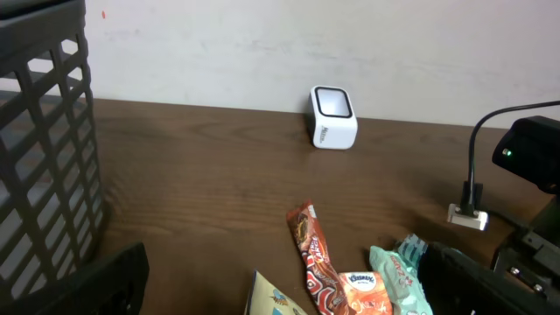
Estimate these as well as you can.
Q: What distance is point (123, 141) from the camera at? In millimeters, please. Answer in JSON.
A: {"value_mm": 488}
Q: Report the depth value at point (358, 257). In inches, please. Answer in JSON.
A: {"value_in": 15.0}
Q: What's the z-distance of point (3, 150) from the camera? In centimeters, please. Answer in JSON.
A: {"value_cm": 15.5}
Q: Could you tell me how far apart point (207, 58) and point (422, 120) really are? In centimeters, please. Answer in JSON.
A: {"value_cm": 55.4}
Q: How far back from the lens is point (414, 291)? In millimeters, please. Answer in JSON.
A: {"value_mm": 313}
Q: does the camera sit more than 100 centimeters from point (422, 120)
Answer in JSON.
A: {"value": false}
